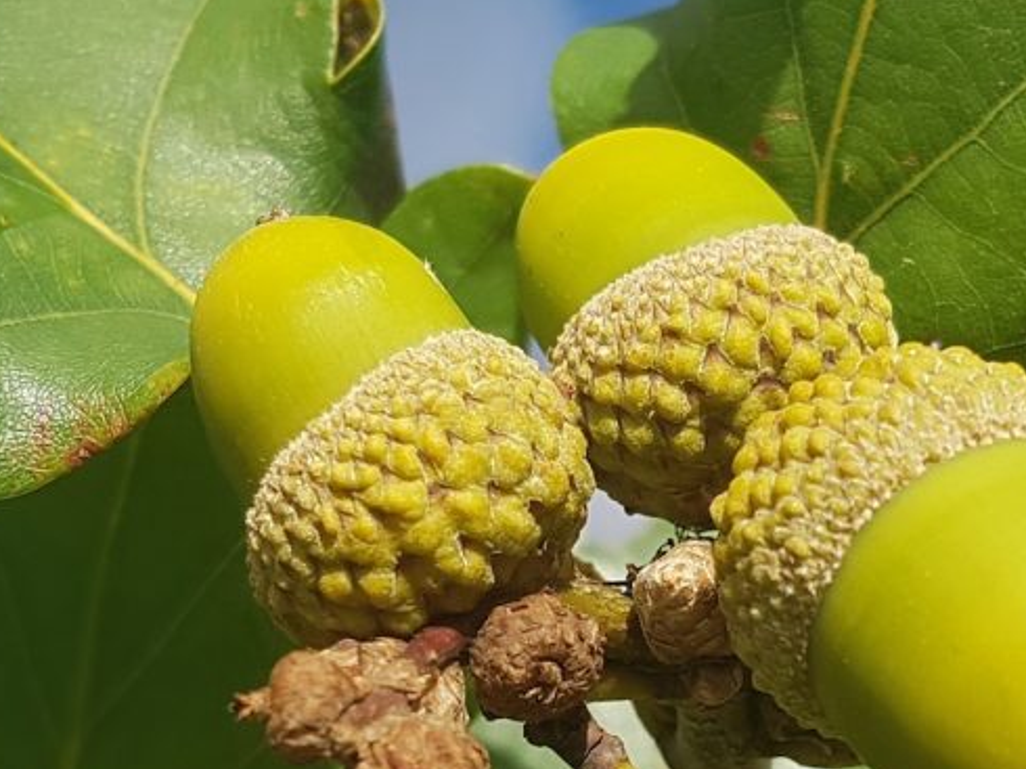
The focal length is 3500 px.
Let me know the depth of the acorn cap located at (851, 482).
12.8 cm
